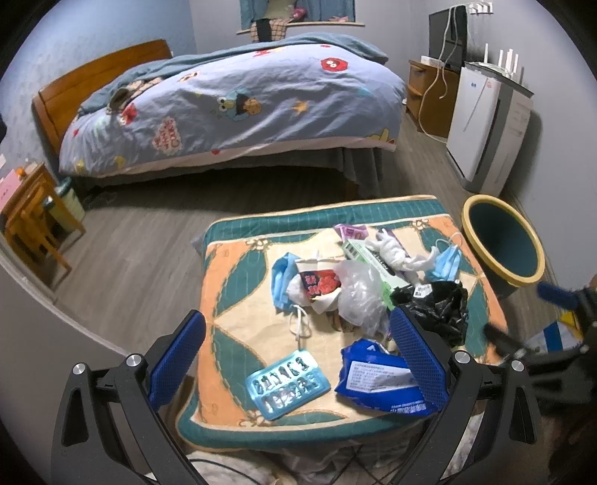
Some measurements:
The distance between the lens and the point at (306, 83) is 52 centimeters.
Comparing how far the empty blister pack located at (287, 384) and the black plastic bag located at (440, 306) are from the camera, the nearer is the black plastic bag.
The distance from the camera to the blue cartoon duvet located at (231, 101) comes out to 60 centimeters.
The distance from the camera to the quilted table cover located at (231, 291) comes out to 36 centimeters.
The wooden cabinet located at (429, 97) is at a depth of 106 centimeters.
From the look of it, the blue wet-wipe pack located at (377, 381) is 22 centimeters from the camera.
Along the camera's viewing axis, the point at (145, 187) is 105 centimeters out.
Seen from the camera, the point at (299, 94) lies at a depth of 54 centimeters.
